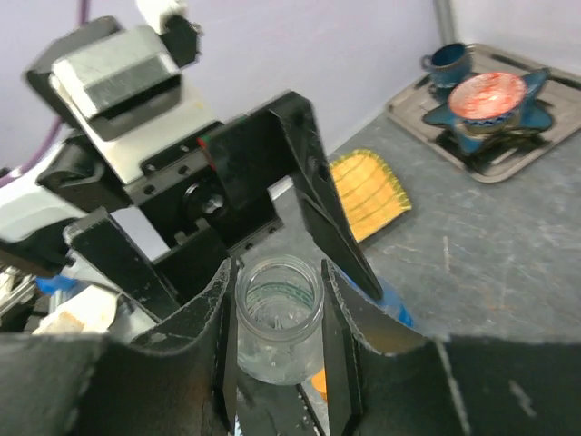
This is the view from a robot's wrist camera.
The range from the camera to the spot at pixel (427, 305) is 0.538 metres.
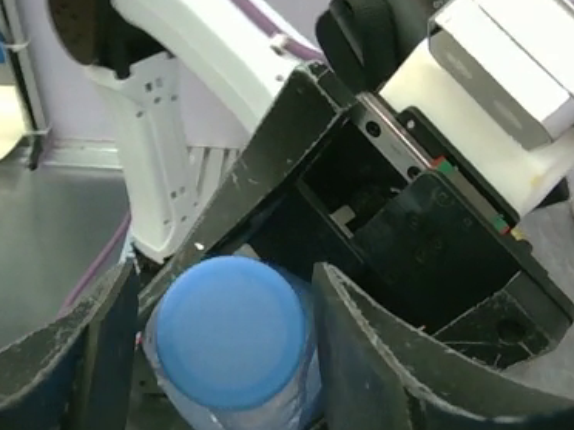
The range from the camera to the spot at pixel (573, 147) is 0.170 metres.
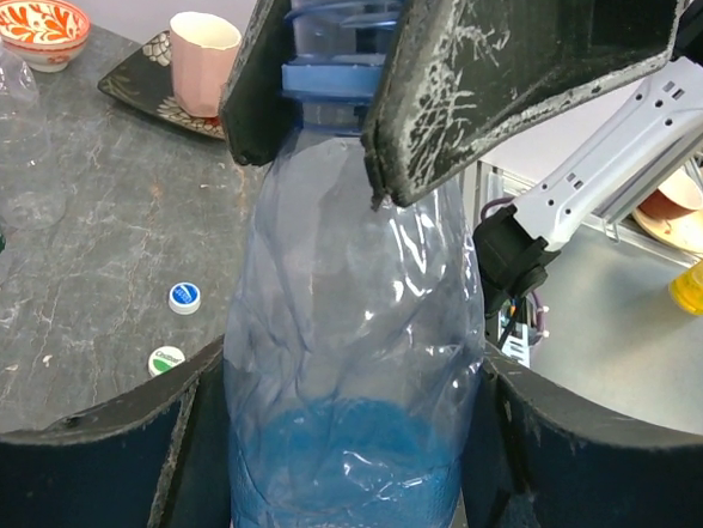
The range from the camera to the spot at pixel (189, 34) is 0.583 metres.
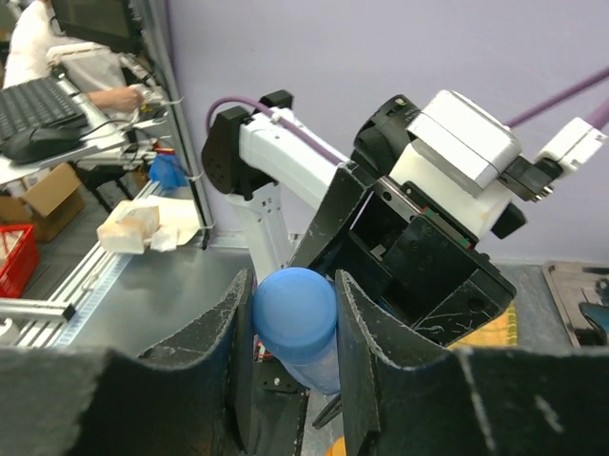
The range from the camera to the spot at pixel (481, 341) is 0.648 metres.
